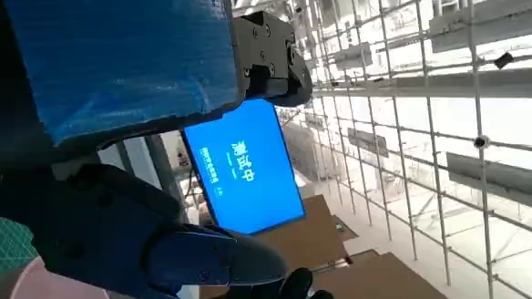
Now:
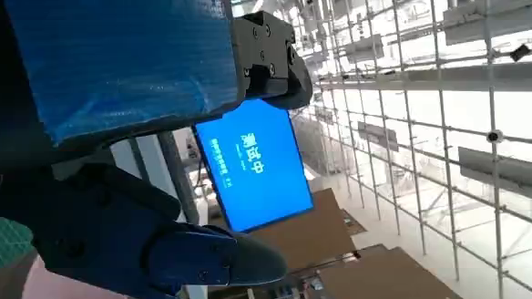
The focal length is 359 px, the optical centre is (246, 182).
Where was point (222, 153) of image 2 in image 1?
[213, 162]
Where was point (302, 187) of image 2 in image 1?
[293, 193]
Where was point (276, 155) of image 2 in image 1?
[267, 163]
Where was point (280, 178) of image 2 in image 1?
[271, 185]
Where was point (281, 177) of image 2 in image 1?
[272, 184]
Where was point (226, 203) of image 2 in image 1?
[217, 212]
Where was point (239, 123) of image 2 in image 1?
[229, 131]
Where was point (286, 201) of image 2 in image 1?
[277, 208]
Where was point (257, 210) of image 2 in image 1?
[248, 218]
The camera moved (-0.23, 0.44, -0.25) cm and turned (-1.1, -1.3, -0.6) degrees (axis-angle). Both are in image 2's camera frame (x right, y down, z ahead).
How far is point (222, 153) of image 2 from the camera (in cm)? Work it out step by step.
In image 1: (213, 162)
Lens distortion: small
With the camera's turn undone = (213, 162) rotated by (1.1, 1.3, 0.6) degrees = (221, 155)
Disparity in y = 155 - 153 = 2 px, too small to triangulate
Estimated depth ~ 133.4 cm
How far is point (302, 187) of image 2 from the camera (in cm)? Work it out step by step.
In image 1: (293, 193)
Lens distortion: small
With the camera's turn undone = (293, 193) rotated by (1.1, 1.3, 0.6) degrees = (301, 187)
Disparity in x = 301 - 302 = -1 px, too small to triangulate
Estimated depth ~ 142.2 cm
